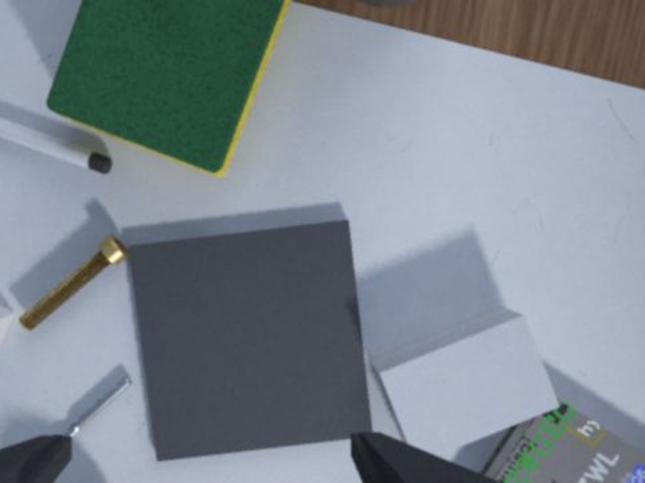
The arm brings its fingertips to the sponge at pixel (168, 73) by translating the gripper 22 mm left, 114 mm up and 70 mm forward.
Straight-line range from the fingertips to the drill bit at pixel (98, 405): 118 mm.
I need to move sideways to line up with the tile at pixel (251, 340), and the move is 10 mm right.
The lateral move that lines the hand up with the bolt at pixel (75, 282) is 66 mm left.
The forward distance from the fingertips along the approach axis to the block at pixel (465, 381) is 77 mm.
